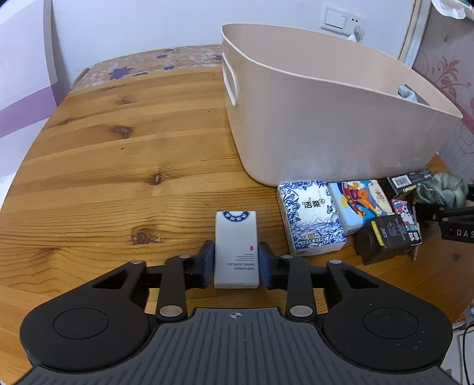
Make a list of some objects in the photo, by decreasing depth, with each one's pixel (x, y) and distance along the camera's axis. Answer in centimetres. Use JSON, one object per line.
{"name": "white light switch", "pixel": [334, 18], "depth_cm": 47.1}
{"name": "floral cloth", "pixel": [139, 64], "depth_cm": 42.3}
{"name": "small black box", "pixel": [398, 187], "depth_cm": 19.5}
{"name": "blue cartoon box", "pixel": [356, 203], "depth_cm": 18.1}
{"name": "blue and white box", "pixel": [312, 224], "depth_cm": 16.6}
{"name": "small black box", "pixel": [382, 238], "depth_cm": 14.8}
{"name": "large beige plastic bin", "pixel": [301, 104], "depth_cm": 12.5}

